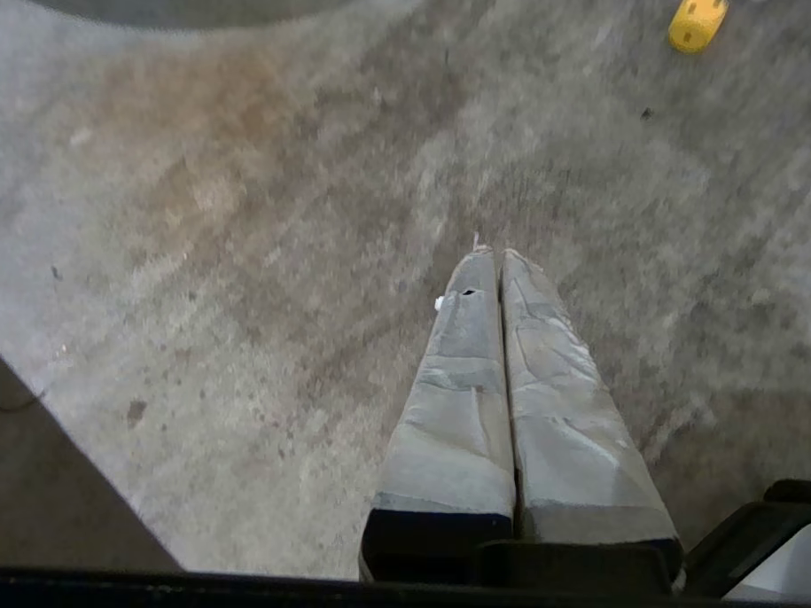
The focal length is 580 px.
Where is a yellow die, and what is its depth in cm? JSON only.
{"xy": [699, 17], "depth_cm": 64.9}
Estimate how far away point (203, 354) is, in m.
0.640
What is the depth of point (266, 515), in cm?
60.6
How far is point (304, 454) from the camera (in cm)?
61.7
